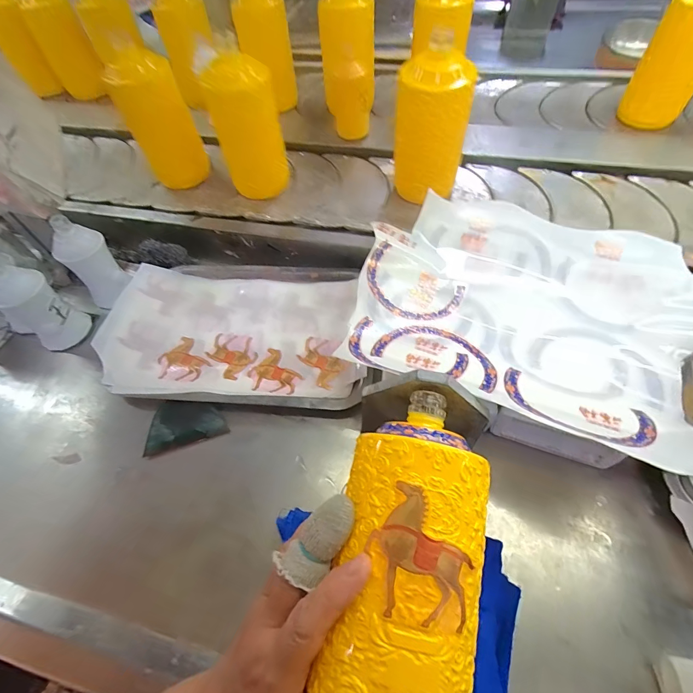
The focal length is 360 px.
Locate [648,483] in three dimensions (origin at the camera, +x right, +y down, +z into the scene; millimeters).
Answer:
(268, 121, 322)

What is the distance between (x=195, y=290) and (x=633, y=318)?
49.9 cm

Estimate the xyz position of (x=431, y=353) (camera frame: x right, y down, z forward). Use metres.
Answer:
(0.079, 0.007, 0.339)

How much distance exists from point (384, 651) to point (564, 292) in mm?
368

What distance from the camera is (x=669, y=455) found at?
9.60 inches

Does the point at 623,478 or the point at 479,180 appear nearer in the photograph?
the point at 623,478

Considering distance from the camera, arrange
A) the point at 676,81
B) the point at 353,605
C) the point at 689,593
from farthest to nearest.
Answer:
the point at 676,81 → the point at 689,593 → the point at 353,605

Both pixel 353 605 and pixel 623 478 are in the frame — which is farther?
pixel 623 478

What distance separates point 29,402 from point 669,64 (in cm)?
96.5

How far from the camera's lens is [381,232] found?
410mm

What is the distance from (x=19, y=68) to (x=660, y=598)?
45.59 inches

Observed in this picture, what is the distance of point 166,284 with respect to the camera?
475 mm

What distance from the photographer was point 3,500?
1.242 ft

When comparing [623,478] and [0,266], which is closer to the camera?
[623,478]

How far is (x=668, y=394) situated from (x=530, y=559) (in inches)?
7.36

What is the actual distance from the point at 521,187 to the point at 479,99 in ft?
0.86

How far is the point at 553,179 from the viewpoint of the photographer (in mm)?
530

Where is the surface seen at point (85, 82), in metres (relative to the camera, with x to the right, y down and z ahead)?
(-0.561, -0.566, 0.781)

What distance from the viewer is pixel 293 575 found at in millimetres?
203

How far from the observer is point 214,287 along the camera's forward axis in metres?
0.48

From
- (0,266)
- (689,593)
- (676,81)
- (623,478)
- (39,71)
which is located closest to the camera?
(689,593)

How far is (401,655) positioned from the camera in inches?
6.88

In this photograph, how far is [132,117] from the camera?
47.9 centimetres
